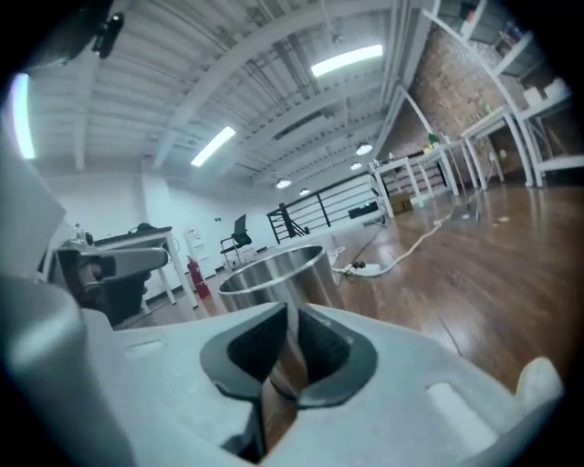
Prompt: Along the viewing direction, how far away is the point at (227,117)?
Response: 2.15 meters.

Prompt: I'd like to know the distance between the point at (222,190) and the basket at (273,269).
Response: 4.48 meters.

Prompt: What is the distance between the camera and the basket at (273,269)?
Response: 0.38 meters.

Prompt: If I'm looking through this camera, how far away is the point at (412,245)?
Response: 0.68 meters.

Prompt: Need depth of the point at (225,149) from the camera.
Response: 3.12 meters.

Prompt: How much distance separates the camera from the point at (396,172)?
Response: 1.78 meters.

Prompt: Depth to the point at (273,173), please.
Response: 5.09 meters.

